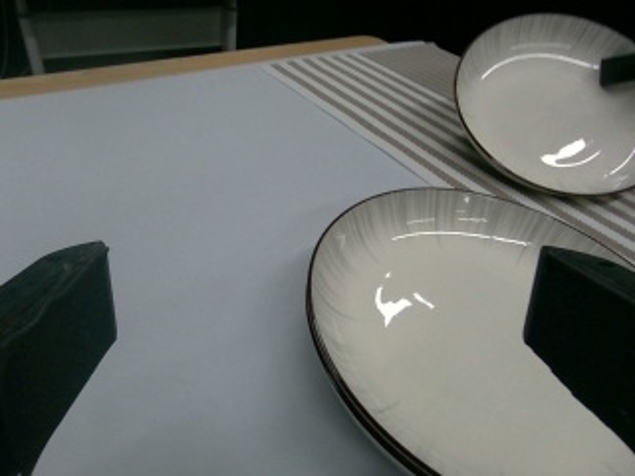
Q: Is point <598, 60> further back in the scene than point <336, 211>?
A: Yes.
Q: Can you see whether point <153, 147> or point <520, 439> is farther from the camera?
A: Point <153, 147> lies farther out.
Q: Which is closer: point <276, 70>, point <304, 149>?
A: Point <304, 149> sits closer.
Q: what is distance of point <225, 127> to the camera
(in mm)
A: The camera is 368 mm from point <225, 127>.
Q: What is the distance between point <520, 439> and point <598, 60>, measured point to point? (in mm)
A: Straight line: 371 mm.
